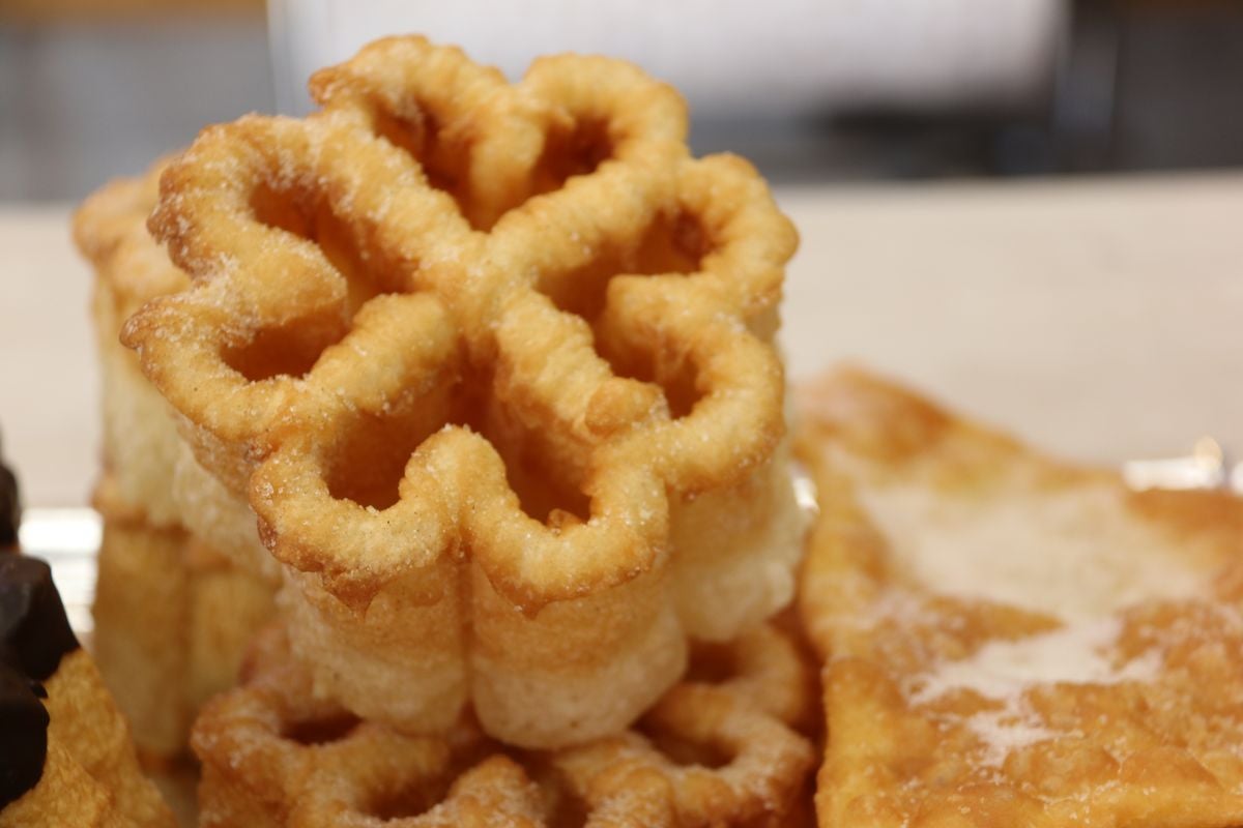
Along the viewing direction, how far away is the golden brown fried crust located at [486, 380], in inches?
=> About 9.2 inches.
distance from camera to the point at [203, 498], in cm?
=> About 23.3 centimetres.
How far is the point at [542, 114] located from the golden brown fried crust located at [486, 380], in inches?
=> About 1.3 inches.
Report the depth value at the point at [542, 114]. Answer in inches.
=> About 9.5 inches.
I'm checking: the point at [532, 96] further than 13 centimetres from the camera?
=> Yes.
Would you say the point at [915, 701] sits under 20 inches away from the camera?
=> Yes.
